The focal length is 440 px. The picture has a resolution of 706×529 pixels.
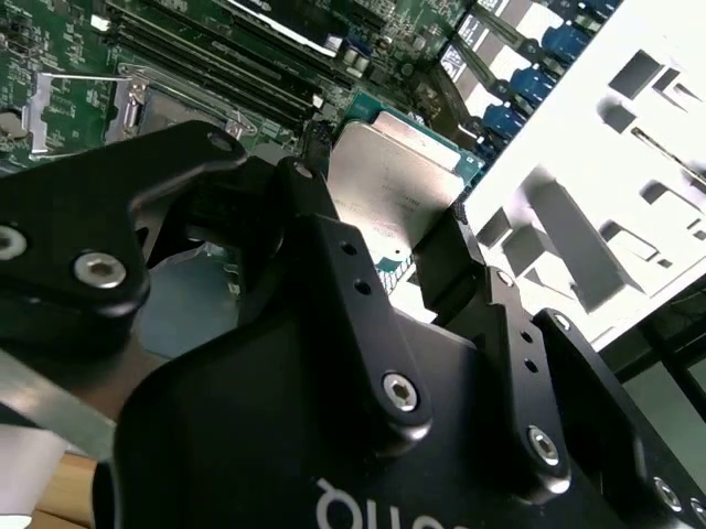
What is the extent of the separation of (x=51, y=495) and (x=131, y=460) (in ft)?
4.201

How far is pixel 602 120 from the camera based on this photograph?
34.1cm

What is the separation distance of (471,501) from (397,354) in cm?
2.5

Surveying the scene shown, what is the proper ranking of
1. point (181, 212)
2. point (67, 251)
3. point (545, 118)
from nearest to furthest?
1. point (67, 251)
2. point (181, 212)
3. point (545, 118)

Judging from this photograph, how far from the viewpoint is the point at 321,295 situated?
0.080m

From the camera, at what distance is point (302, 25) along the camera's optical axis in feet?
0.743

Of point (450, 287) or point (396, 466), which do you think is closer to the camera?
point (396, 466)

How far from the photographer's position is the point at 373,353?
0.070 metres

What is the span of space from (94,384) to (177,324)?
0.282 metres

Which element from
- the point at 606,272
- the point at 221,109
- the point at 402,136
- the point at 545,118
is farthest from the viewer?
the point at 221,109

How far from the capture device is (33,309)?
5.7 centimetres

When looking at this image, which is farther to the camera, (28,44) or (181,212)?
(28,44)

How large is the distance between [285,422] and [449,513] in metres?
0.028

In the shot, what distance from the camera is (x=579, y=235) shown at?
0.328 metres

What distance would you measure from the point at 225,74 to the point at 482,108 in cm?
19.3

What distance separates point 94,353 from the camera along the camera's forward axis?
64 millimetres

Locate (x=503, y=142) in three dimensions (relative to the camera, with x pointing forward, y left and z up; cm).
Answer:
(20.8, -7.3, 5.7)

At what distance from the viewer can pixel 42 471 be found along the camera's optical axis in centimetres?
41.9

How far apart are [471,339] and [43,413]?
88 mm

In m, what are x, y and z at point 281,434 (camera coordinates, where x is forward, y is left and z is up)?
(0.062, 0.010, -0.024)

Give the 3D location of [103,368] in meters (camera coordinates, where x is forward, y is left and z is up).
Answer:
(0.064, 0.036, -0.016)

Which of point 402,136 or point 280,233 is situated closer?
point 280,233

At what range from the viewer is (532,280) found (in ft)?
1.483
